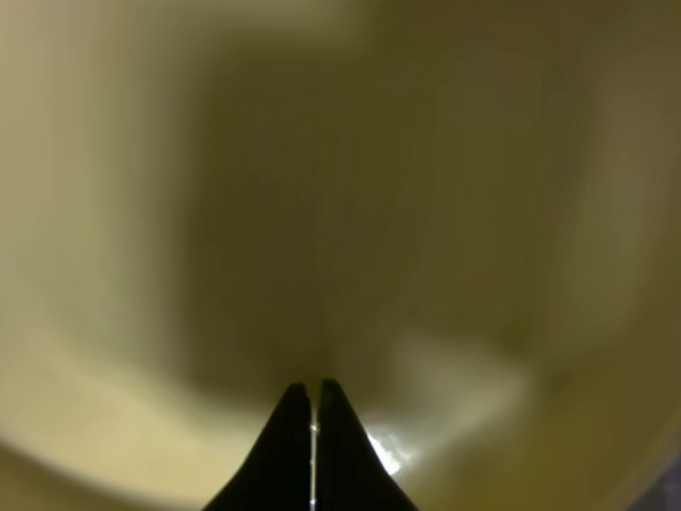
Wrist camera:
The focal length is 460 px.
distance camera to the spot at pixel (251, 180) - 8.9 centimetres.
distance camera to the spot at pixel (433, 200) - 8.9 centimetres.
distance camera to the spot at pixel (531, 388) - 9.9 centimetres.
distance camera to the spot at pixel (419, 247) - 9.2 centimetres.
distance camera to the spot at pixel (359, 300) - 9.5 centimetres.
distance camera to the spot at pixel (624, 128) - 8.4 centimetres.
